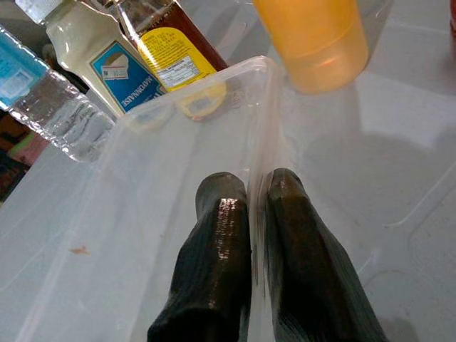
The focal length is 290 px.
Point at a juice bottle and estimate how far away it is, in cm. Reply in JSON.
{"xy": [317, 35], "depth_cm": 15.4}
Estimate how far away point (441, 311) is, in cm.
9.5
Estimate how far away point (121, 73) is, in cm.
23.7
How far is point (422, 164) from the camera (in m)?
0.126
